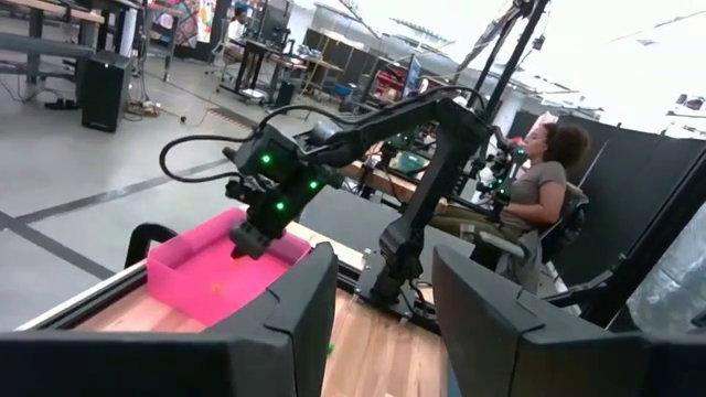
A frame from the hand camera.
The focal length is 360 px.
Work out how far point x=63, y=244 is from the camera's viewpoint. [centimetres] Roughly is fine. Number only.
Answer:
173
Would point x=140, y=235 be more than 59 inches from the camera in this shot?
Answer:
No
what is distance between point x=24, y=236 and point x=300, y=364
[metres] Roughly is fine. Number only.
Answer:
2.26
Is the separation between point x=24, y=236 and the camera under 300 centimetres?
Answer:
Yes
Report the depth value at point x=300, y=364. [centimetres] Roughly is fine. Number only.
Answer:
6
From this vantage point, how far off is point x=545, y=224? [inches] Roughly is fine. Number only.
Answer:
74
